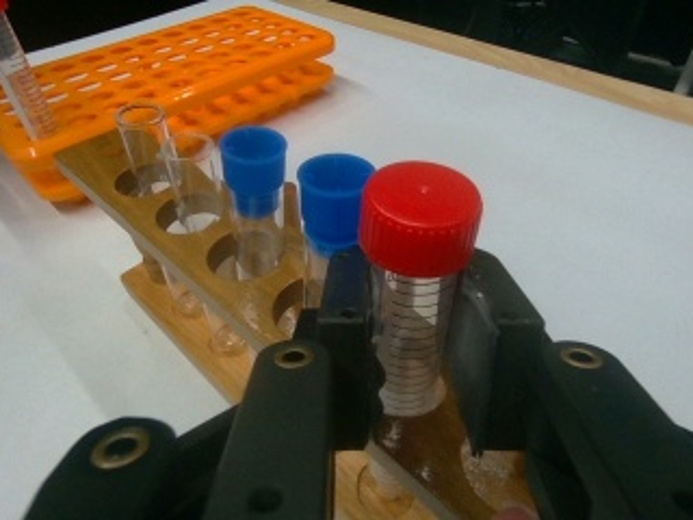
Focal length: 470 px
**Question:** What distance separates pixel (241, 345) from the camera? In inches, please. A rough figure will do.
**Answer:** 8 in, roughly.

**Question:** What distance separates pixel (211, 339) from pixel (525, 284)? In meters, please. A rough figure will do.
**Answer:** 0.16 m

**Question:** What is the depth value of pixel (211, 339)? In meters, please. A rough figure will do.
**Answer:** It's 0.20 m away.

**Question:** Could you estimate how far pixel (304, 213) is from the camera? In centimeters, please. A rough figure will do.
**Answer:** About 8 cm from the camera.

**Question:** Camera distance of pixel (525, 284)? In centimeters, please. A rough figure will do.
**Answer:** It's 24 cm away.

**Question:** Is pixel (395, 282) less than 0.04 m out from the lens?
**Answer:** No.

